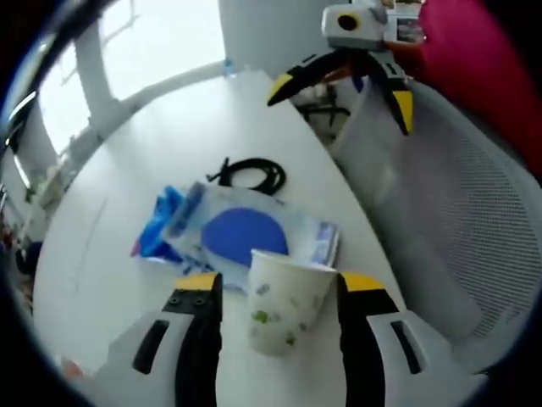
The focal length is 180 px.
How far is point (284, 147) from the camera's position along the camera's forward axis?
36.3 centimetres

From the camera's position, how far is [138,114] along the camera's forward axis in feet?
3.268

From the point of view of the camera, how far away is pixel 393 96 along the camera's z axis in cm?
13.2

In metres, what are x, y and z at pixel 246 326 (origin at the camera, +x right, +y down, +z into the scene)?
(-0.034, 0.132, 0.149)

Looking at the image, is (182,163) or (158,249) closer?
(158,249)

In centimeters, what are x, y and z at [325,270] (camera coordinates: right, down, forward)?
(3.3, 5.0, 11.5)

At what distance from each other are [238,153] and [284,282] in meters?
0.306

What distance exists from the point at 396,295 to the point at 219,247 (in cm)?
21.8

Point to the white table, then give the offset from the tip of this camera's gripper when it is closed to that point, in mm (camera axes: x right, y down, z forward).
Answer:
(169, 136), offset (-361, -260, 372)

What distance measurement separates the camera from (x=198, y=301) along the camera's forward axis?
73 mm

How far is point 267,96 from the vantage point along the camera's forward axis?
2.153ft

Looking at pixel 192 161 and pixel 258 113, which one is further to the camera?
pixel 258 113

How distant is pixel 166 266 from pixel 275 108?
528 mm

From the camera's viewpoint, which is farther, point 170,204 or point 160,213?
point 160,213

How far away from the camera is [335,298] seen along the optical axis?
0.163 meters

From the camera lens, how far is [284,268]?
0.110 meters

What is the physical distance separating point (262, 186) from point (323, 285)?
187 mm

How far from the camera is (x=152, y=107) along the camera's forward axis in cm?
103.6
